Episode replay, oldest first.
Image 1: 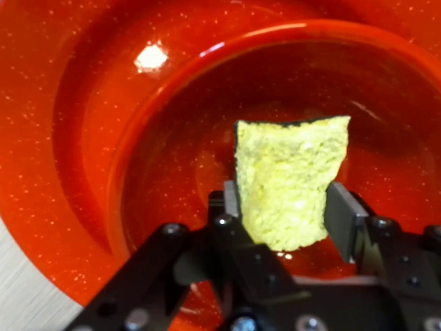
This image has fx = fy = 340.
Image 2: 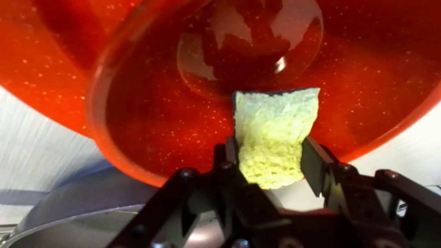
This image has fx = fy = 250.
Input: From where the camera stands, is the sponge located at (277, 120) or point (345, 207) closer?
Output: Point (345, 207).
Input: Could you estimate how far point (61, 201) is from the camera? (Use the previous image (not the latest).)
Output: 7.4 in.
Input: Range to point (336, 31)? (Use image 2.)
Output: 6.3 in.
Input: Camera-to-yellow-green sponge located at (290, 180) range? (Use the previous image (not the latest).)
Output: 6.2 in.
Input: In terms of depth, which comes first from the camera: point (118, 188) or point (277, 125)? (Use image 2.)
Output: Point (277, 125).
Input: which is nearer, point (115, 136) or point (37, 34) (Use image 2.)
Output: Point (37, 34).
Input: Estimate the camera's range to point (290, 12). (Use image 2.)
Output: 5.9 in.
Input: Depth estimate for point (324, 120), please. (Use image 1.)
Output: 6.0 in.
